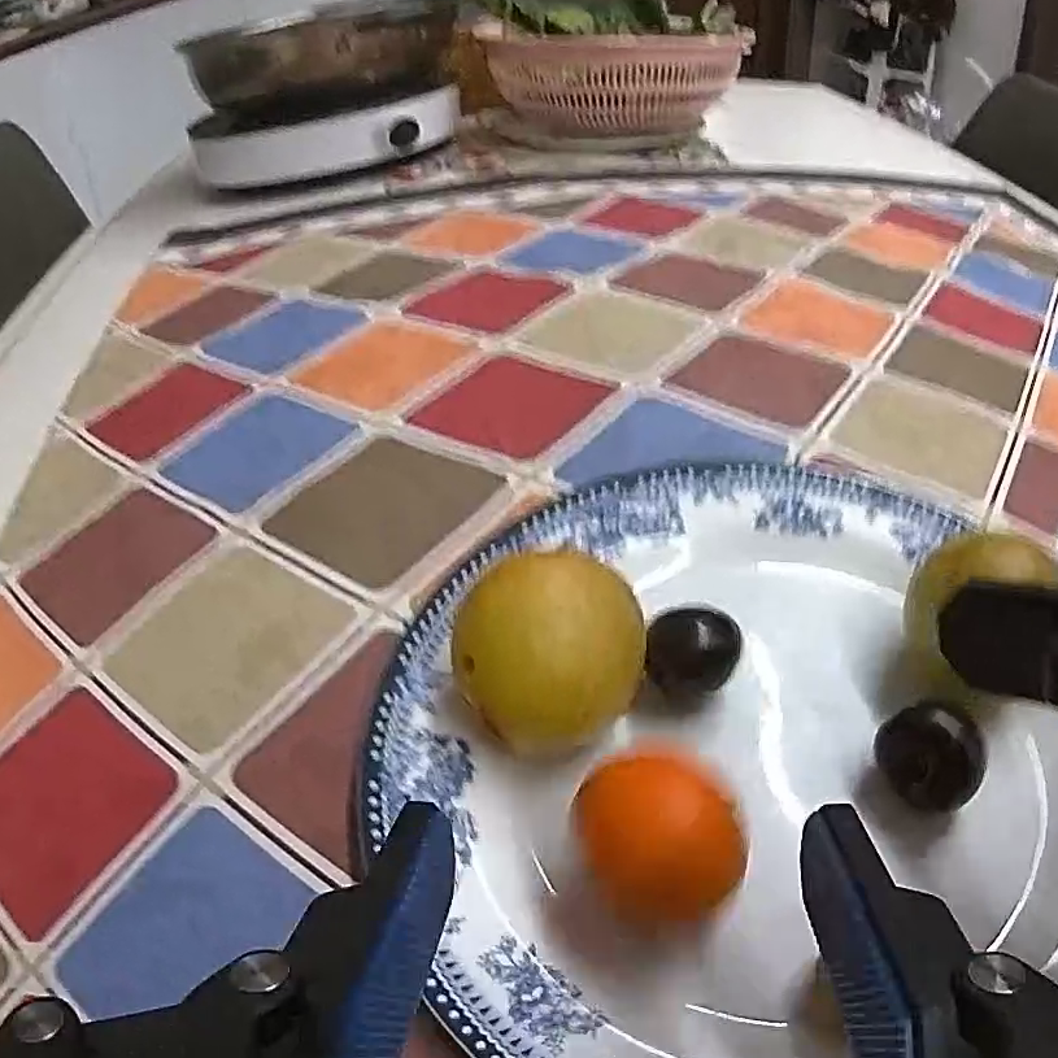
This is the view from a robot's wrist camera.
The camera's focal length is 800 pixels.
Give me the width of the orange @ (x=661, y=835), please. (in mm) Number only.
31
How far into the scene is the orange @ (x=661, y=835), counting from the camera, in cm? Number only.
14.9
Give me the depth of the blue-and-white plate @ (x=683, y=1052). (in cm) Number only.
14.6
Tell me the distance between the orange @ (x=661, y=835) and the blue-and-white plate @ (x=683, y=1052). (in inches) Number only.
1.9
